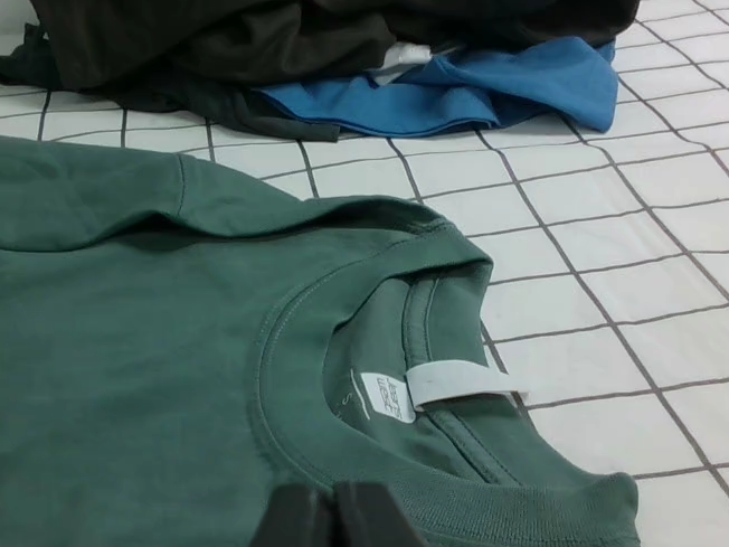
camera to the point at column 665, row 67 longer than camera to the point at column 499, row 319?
yes
